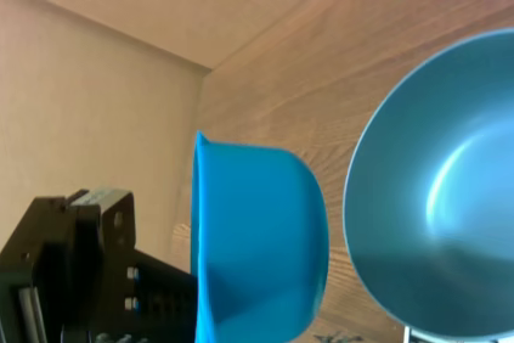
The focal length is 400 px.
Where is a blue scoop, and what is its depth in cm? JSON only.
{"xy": [259, 231], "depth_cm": 13.6}
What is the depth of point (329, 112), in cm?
50.1
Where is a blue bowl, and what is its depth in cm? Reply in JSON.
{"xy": [483, 220], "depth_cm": 26.4}
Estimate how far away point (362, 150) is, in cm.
28.7
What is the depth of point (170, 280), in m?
0.18
